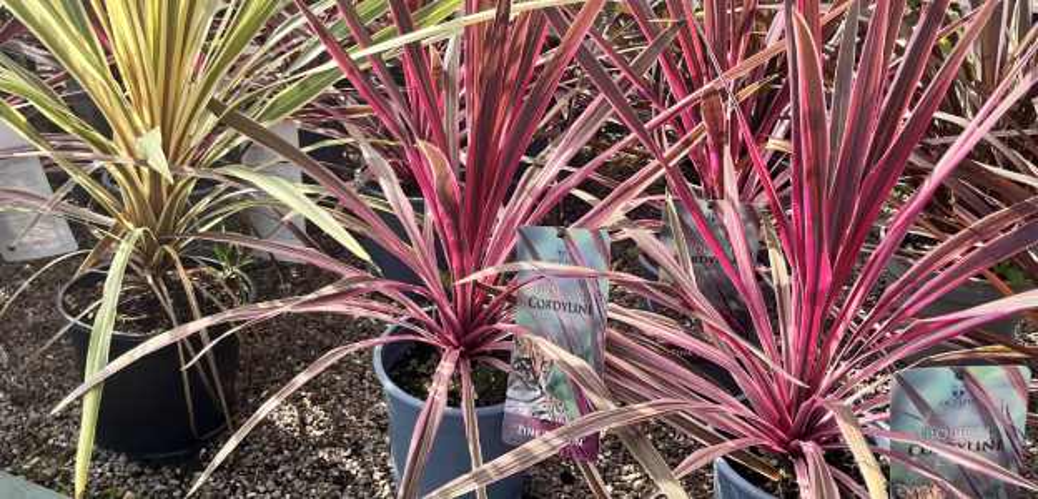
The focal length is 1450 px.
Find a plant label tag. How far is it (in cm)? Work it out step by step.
Position in the image: (559, 326)
Edges: (541, 434), (569, 230)
Size in the image = √((569 - 541)² + (434 - 230)²) = 206 px
Actual size ≈ 16.1 cm
Distance = focal length · actual size / size in the image = 1450 · 16.1 / 206 = 113.3 cm
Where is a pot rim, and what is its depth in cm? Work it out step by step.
Position in the image: (115, 331)
Edges: (59, 306), (255, 293)
Size in the image = √((255 - 59)² + (306 - 293)²) = 196 px
Actual size ≈ 19.4 cm
Distance = focal length · actual size / size in the image = 1450 · 19.4 / 196 = 143.5 cm
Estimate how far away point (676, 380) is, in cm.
114.8
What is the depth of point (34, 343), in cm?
157.9
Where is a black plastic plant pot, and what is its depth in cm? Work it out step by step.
Position in the image: (157, 391)
Edges: (59, 308), (218, 433)
Size in the image = √((218 - 59)² + (433 - 308)²) = 202 px
Actual size ≈ 19.2 cm
Distance = focal length · actual size / size in the image = 1450 · 19.2 / 202 = 137.8 cm
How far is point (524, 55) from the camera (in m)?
1.185
